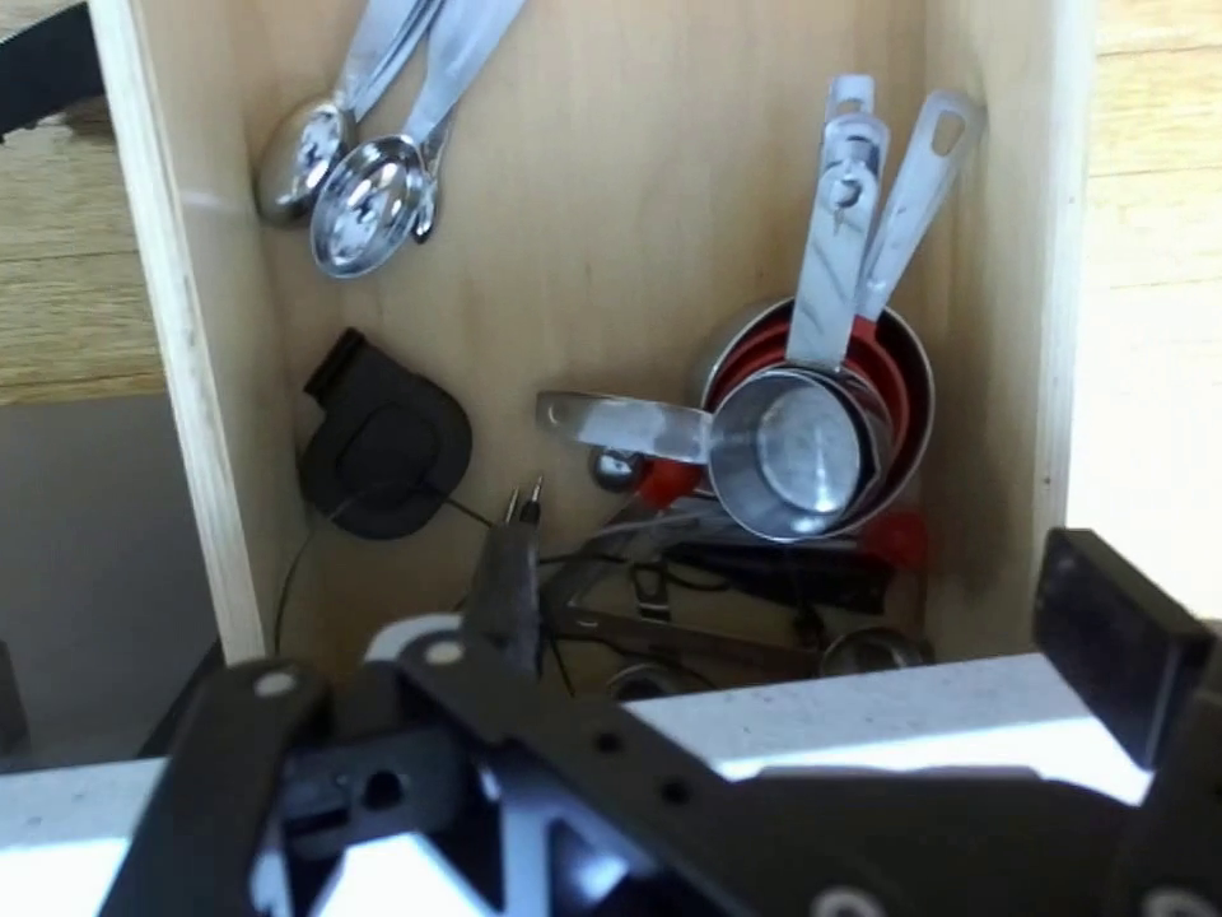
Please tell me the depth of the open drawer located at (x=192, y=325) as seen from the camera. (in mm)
254 mm, roughly.
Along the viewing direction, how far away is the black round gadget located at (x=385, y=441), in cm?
Somewhere near 34.3 cm.
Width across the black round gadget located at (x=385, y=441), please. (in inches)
Probably around 2.1 in.
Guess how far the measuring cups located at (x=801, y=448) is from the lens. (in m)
I'd estimate 0.306 m.
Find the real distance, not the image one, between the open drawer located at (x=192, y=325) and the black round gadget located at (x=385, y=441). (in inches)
Roughly 3.9 in in a straight line.
